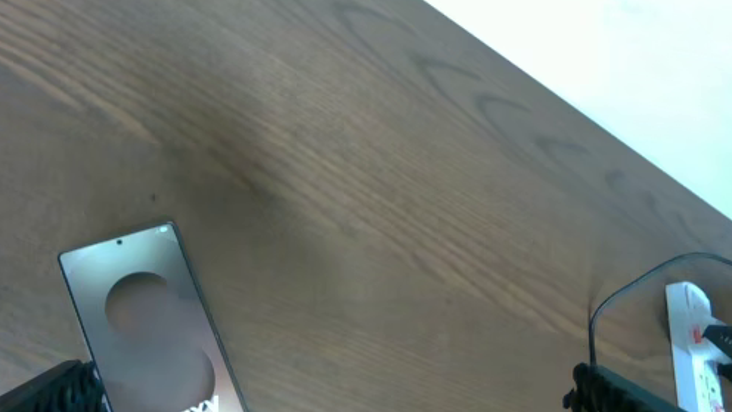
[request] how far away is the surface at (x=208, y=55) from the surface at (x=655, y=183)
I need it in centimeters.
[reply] 67.6 cm
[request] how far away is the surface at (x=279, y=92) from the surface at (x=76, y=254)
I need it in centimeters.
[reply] 22.2 cm
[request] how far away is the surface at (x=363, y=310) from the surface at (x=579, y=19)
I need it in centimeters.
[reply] 44.0 cm
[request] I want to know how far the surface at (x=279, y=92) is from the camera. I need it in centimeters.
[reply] 44.1 cm
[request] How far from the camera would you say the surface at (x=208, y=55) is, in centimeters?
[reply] 41.6 cm
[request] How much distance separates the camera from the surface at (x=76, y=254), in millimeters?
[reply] 303 mm
